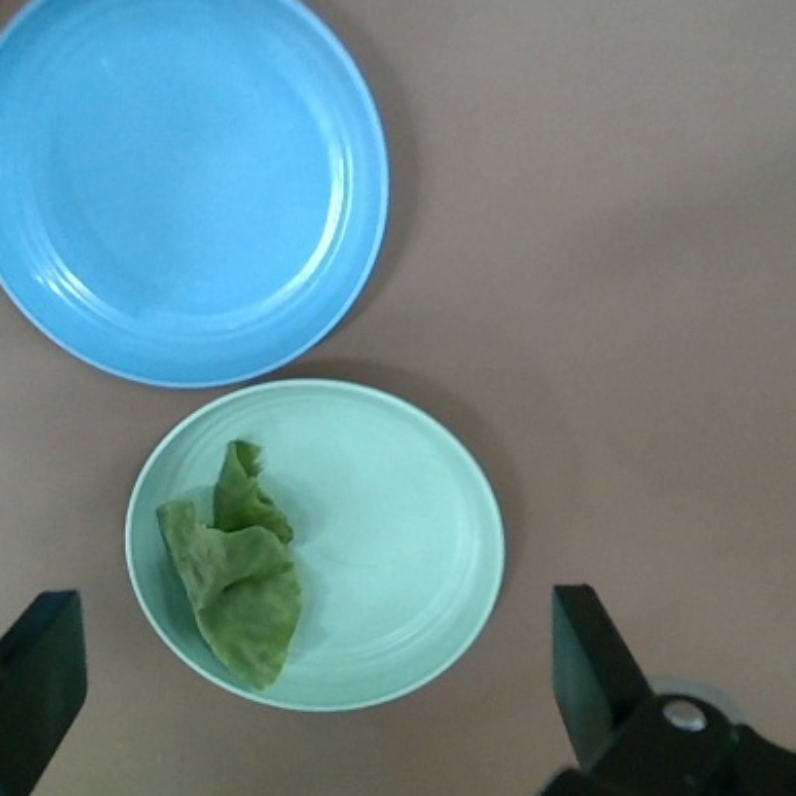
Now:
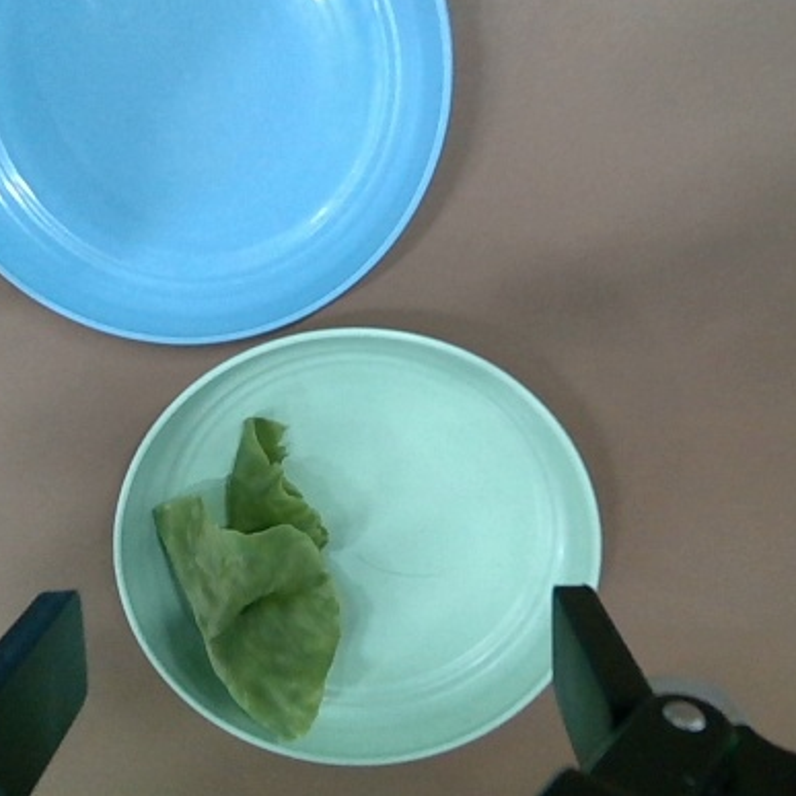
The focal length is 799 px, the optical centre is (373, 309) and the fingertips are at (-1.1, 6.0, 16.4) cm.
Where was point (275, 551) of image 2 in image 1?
[249, 545]
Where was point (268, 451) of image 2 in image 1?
[246, 467]
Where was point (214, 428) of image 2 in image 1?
[205, 448]
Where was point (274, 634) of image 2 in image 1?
[248, 608]
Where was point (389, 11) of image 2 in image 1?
[342, 136]
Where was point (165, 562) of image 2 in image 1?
[165, 549]
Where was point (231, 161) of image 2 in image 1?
[220, 245]
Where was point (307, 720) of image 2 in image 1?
[273, 675]
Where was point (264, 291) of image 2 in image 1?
[246, 344]
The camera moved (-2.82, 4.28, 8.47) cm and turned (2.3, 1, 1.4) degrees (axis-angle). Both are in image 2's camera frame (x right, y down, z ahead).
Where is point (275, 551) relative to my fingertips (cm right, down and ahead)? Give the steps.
In image 1: (249, 545)
Lens distortion: small
Corrected for the turn = (249, 545) rotated by (-2.3, -1, -1.4) degrees = (239, 584)
Shift in x = 239 - 275 = -36 px
Pixels from centre = 239 - 373 = -134 px
Depth = (focal length * move right - pixels from centre * move ahead) / shift = (799 * (-2.82) - (-134) * 8.47) / (-36) = (-2253.18 - (-1134.98)) / (-36) = -1118.2 / (-36) = 31.1 cm
Right of the camera = (x - centre x) * depth / focal length = (275 - 373) * 31.1 / 799 = -3.8 cm
Down from the camera = (y - centre y) * depth / focal length = (551 - 309) * 31.1 / 799 = 9.4 cm
From the fingertips = (right, down, depth) - fingertips = (-3.8, 9.4, 31.1) - (-1.1, 6.0, 16.4) = (-2.7, 3.4, 14.7) cm
If I closed now, would that point be between the fingertips? no
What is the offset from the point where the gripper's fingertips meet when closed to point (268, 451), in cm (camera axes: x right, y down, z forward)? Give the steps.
In image 1: (246, 467)
Lens distortion: small
Corrected for the turn = (246, 467) rotated by (-2.3, -1, -1.4) degrees = (235, 504)
Shift in y = 504 - 451 = 53 px
Pixels from centre = 504 - 309 = 195 px
Depth = (focal length * move down - pixels from centre * move ahead) / shift = (799 * 4.28 - 195 * 8.47) / 53 = (3419.72 - 1651.65) / 53 = 1768.07 / 53 = 33.4 cm
Right of the camera = (x - centre x) * depth / focal length = (268 - 373) * 33.4 / 799 = -4.4 cm
Down from the camera = (y - centre y) * depth / focal length = (451 - 309) * 33.4 / 799 = 5.9 cm
From the fingertips = (right, down, depth) - fingertips = (-4.4, 5.9, 33.4) - (-1.1, 6.0, 16.4) = (-3.3, -0.1, 17.0) cm
If I closed now, would that point be between the fingertips? no
